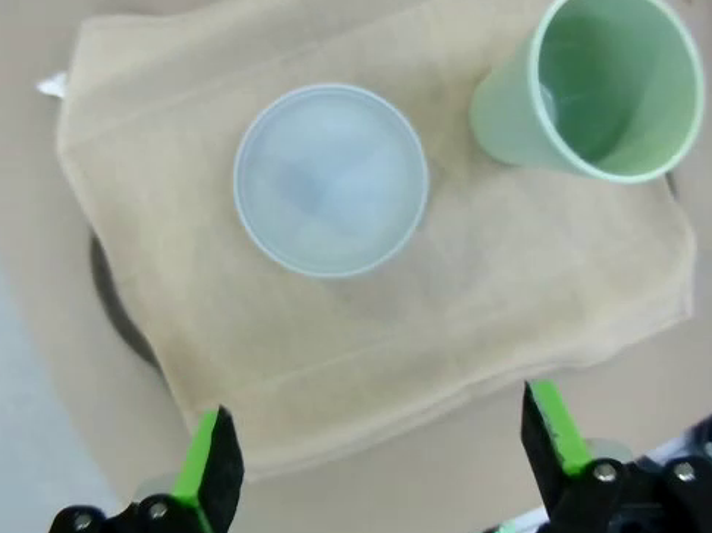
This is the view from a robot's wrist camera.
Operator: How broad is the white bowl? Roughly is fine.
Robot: 0.12 m.
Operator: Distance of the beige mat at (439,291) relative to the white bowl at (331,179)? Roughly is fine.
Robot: 0.12 m.
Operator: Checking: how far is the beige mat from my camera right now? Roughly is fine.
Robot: 0.38 m.
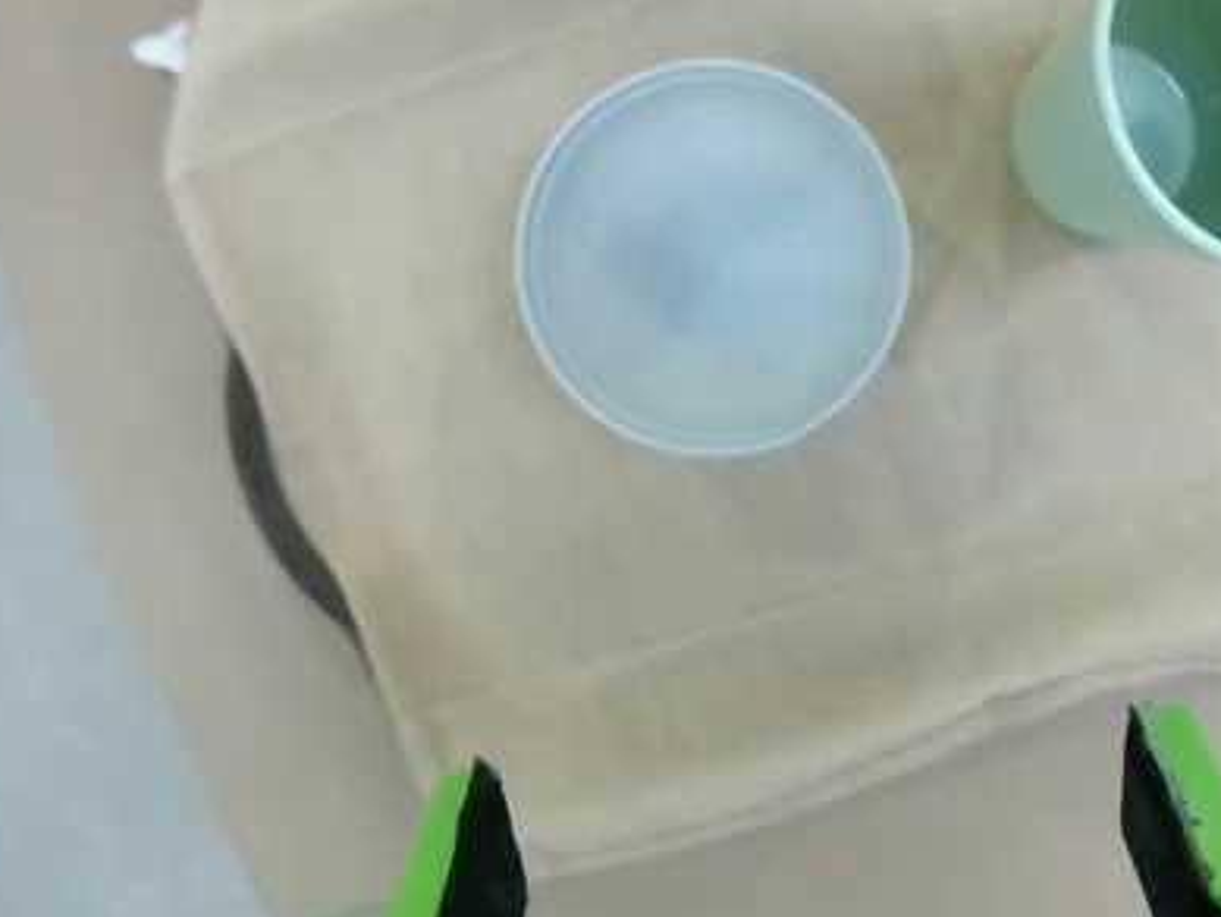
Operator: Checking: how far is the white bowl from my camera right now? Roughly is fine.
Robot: 0.35 m.
